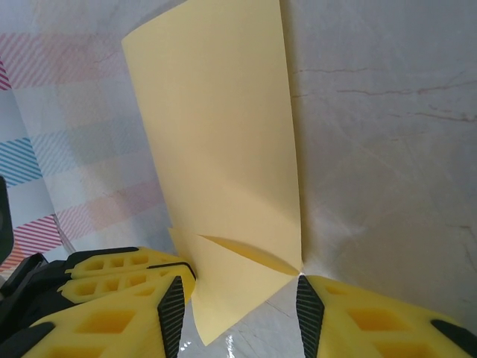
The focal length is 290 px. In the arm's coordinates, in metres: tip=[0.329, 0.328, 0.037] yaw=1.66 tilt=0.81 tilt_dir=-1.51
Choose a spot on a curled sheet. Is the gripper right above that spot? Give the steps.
Curled sheet: at (207, 63)
Spot straight below the gripper: (287, 255)
Offset right in the image ≈ -0.039 m
Offset up in the image ≈ 0.065 m
Image right, in the arm's axes = (cos(yaw), sin(yaw)) = (cos(1.66), sin(1.66)) = (-0.089, 0.996)
Image up, in the arm's axes = (-sin(yaw), cos(yaw)) = (-0.996, -0.089)
Move = offset right * image right + offset up * image up = -0.039 * (-0.089, 0.996) + 0.065 * (-0.996, -0.089) = (-0.061, -0.045) m
Target = tip + move = (0.329, 0.328) + (-0.061, -0.045) = (0.268, 0.283) m
Distance to move = sqrt((-0.061)^2 + (-0.045)^2) = 0.076 m
Lined up (within 0.02 m)? 0.076 >= 0.02, so no
